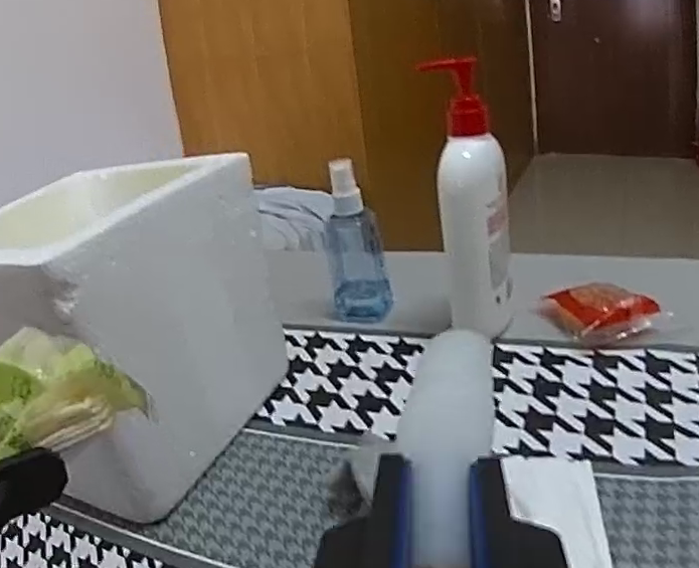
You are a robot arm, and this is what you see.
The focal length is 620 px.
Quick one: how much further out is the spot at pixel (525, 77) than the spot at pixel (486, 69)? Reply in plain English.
I'd say 3 ft.
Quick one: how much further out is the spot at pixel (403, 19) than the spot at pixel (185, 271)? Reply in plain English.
I'd say 5 ft.
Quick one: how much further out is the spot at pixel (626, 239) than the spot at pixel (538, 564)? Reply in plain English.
I'd say 8 ft.
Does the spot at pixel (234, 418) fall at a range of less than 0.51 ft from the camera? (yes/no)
no
